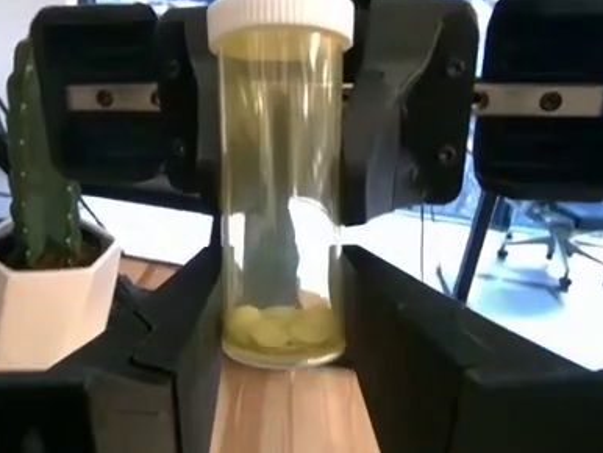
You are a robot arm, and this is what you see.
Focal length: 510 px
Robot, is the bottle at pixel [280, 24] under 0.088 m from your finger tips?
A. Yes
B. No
A.
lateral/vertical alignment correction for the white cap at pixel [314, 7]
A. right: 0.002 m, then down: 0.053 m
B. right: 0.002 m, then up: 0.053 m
B.
